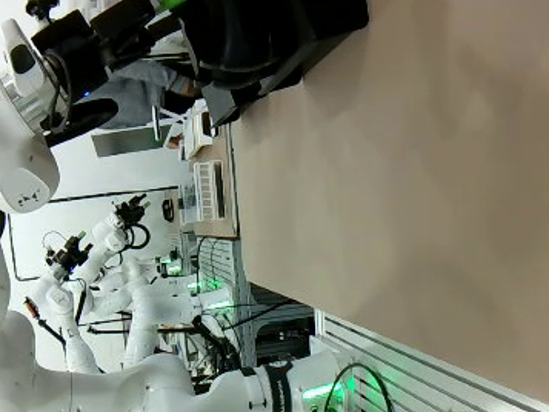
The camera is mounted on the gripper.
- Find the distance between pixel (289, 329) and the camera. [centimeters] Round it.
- 217 centimeters
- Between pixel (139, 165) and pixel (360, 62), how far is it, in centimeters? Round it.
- 468 centimeters
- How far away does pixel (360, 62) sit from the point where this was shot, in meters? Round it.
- 0.59 meters
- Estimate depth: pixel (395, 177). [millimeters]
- 536 millimeters
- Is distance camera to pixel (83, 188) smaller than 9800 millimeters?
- yes
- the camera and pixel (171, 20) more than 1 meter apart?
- no
